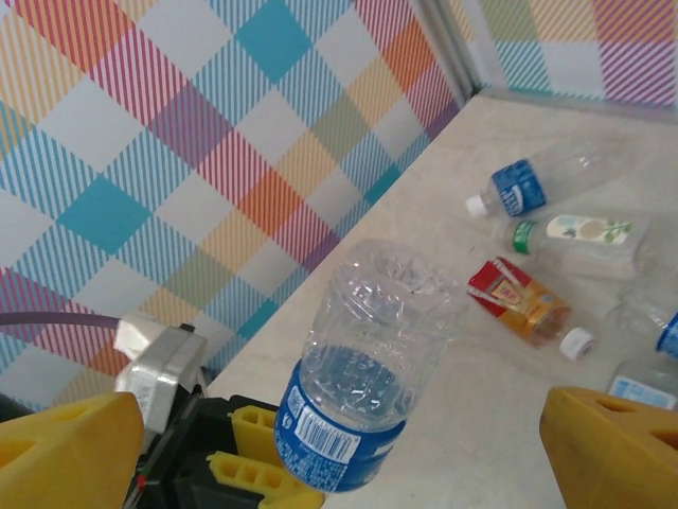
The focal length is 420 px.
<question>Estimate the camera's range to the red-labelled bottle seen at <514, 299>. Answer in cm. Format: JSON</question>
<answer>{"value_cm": 42.5}</answer>
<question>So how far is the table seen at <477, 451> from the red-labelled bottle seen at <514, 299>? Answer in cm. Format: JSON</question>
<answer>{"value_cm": 15.9}</answer>
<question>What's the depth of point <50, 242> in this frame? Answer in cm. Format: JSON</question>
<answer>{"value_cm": 56.0}</answer>
